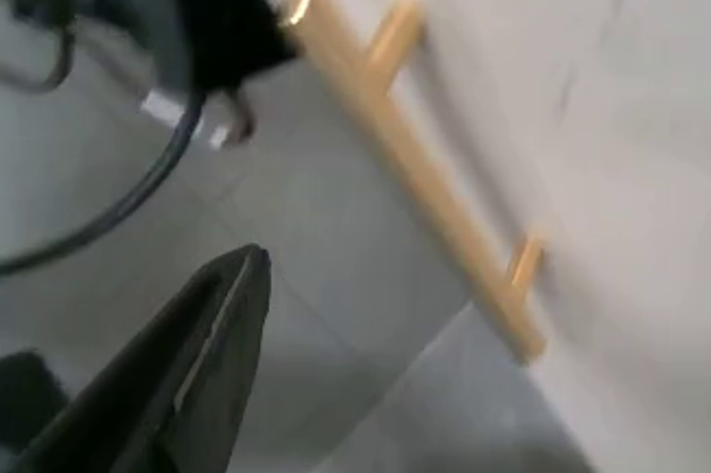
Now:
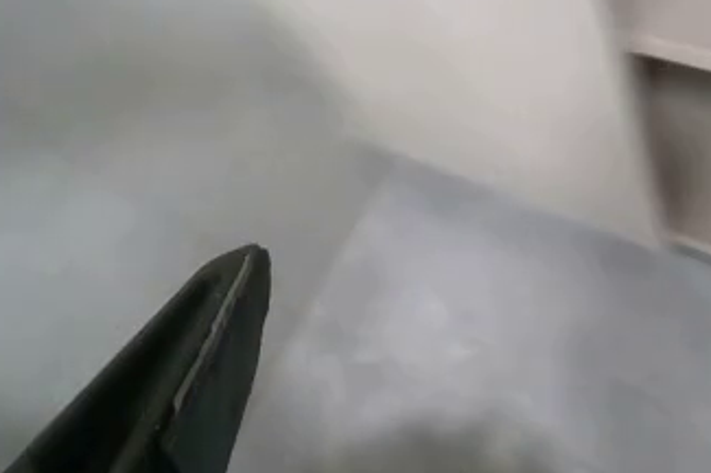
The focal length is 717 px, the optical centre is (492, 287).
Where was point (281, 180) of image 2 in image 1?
[401, 241]
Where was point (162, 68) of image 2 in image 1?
[319, 121]
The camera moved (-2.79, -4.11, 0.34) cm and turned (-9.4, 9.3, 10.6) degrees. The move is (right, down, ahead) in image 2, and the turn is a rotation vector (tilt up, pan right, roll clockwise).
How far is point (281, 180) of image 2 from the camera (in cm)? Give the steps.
Match in image 1: (401, 241)
Lens distortion: small
With the camera's turn undone = (401, 241) rotated by (9.4, -9.3, -10.6) degrees = (257, 147)
Parallax in y = 147 - 180 = -33 px
Pixels from centre = 147 - 287 = -140 px
Depth = (focal length * move down - pixels from centre * move ahead) / parallax = (717 * (-4.11) - (-140) * 0.34) / (-33) = (-2946.87 - (-47.6)) / (-33) = -2899.27 / (-33) = 87.9 cm
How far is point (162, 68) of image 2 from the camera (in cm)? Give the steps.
Match in image 1: (319, 121)
Lens distortion: small
With the camera's turn undone = (319, 121) rotated by (9.4, -9.3, -10.6) degrees = (134, 28)
Parallax in y = 28 - 68 = -40 px
Pixels from centre = 28 - 287 = -259 px
Depth = (focal length * move down - pixels from centre * move ahead) / parallax = (717 * (-4.11) - (-259) * 0.34) / (-40) = (-2946.87 - (-88.06)) / (-40) = -2858.81 / (-40) = 71.5 cm
